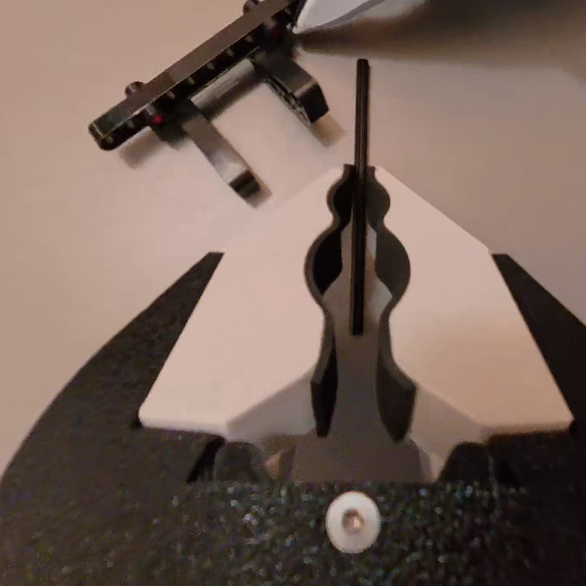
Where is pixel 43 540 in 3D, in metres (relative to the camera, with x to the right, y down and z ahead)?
(-0.028, 0.027, 0.062)

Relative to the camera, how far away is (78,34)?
0.161m

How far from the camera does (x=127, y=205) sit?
157mm

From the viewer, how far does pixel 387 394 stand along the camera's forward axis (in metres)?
0.079

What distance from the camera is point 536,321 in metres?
0.077

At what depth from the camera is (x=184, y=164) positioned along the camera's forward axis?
0.155 metres

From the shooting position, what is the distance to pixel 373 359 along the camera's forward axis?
14.6 cm

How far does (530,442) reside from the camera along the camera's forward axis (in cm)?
6.3

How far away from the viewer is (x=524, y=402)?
0.066 m

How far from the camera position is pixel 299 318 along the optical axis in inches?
3.30

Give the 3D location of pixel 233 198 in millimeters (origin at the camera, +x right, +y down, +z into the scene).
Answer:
(-19, -34, 153)
